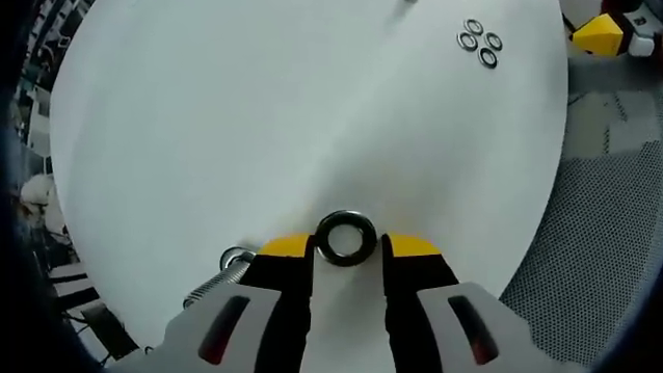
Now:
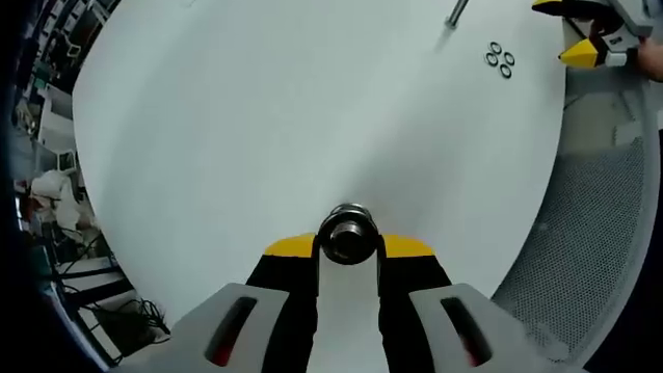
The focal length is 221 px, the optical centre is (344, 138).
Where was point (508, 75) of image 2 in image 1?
[493, 63]
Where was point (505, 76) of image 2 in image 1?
[488, 64]
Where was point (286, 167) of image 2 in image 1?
[185, 190]
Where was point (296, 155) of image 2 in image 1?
[194, 175]
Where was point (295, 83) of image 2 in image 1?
[199, 86]
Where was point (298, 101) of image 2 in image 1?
[199, 108]
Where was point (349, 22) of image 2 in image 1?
[271, 3]
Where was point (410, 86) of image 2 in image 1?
[338, 81]
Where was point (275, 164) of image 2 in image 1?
[176, 185]
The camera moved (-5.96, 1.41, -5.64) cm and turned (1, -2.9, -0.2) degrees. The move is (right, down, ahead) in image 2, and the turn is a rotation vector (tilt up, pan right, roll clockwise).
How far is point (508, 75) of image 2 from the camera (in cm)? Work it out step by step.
Same point in image 1: (493, 63)
Lens distortion: too large to triangulate
Depth ~ 19.6 cm
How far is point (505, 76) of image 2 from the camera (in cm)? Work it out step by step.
Same point in image 1: (488, 64)
Lens distortion: too large to triangulate
Depth ~ 19.6 cm
